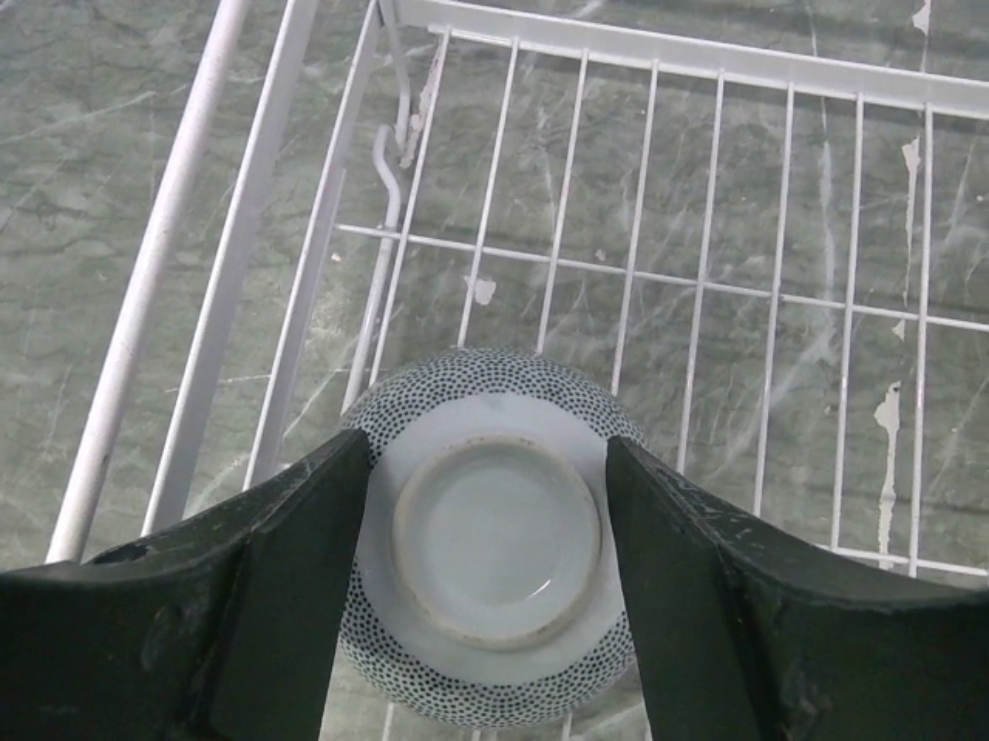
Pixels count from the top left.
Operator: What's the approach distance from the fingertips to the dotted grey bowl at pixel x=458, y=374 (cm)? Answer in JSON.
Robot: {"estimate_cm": 1.9}
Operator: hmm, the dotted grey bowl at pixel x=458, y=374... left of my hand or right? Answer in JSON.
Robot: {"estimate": "left"}
